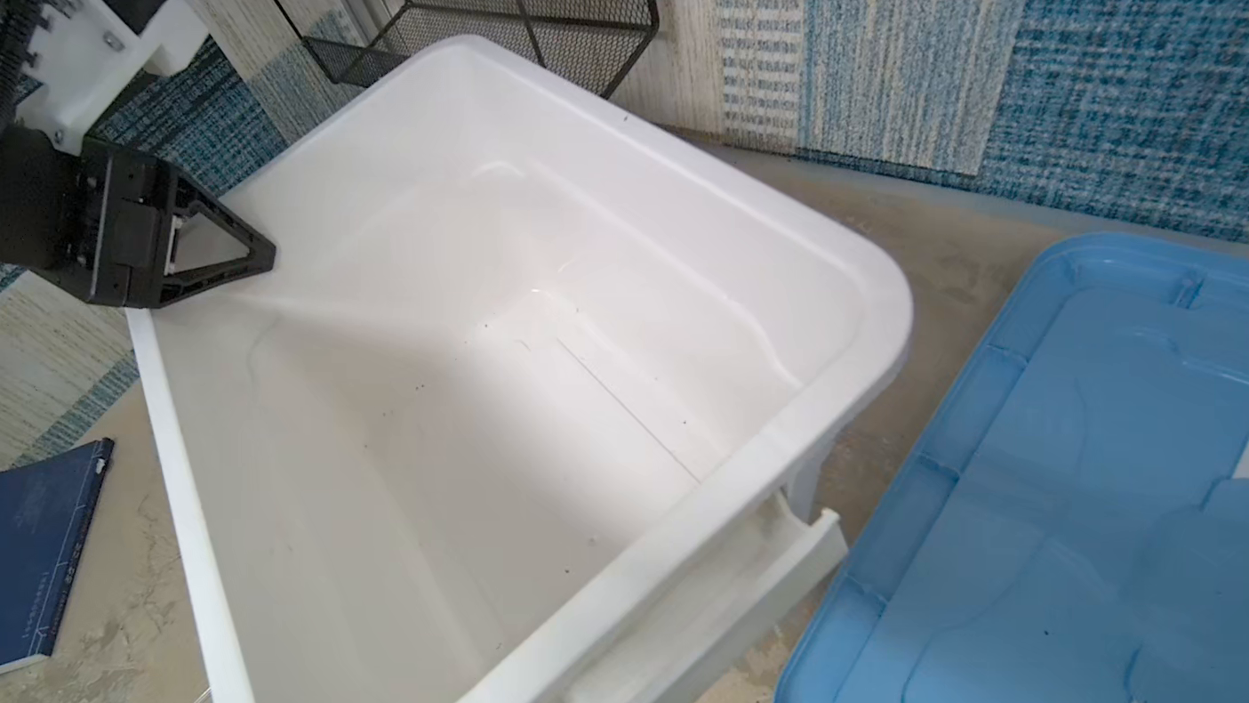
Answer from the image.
the white bin width (millimeters): 236
distant one of the white bin, the blue lid: white bin
